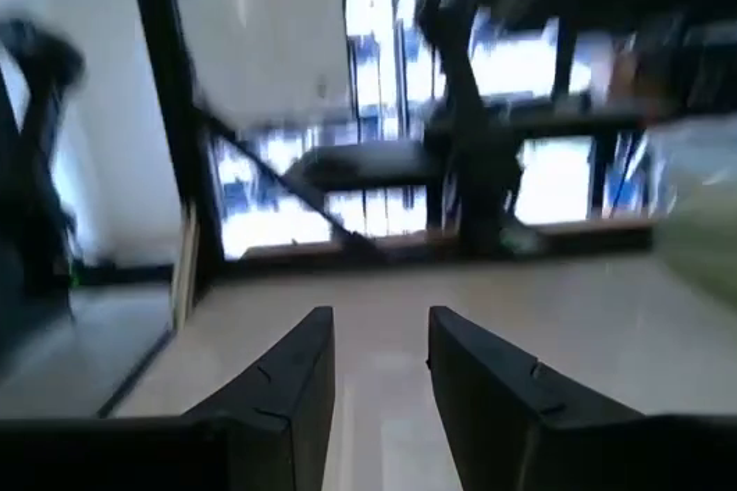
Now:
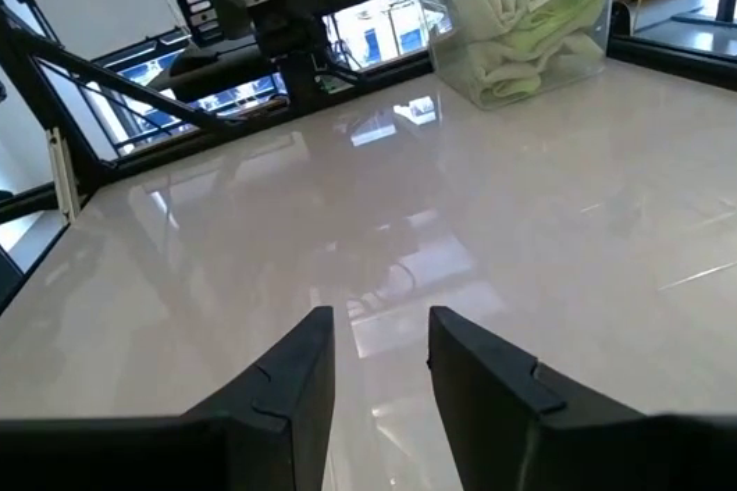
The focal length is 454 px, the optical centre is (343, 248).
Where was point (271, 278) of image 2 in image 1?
out of view
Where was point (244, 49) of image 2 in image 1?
[386, 165]
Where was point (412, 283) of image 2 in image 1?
out of view
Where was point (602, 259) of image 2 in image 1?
out of view
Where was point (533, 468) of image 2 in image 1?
on the gripper
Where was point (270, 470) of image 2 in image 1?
on the gripper
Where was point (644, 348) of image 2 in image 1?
out of view
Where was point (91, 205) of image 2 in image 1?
[203, 306]
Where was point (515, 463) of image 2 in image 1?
on the gripper
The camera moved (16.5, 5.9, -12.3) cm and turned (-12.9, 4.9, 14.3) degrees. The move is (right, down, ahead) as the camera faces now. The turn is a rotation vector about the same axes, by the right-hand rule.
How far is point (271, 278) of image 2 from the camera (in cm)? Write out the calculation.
In image 1: out of view, so can't triangulate
Depth ≈ 37.2 cm
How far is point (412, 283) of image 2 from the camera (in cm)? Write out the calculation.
In image 1: out of view, so can't triangulate
Depth ≈ 31.9 cm
